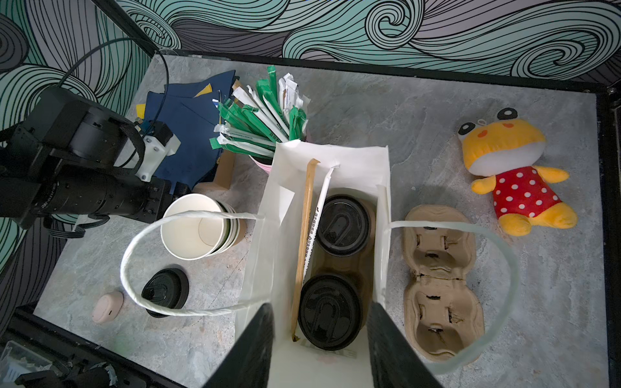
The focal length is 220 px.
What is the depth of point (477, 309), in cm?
32.2
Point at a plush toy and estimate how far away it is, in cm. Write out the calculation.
Position in the image: (503, 146)
Opposite edges: (500, 111), (532, 225)
Apparent span = sqrt((532 - 500)^2 + (225 - 111)^2) = 118 px
Real span: about 19.6 cm
Distance = focal length * real span / apparent span = 220 * 19.6 / 118 = 36.5 cm
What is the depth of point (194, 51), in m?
0.669
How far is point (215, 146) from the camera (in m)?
0.304
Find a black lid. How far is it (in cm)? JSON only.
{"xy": [331, 303], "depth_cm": 28.0}
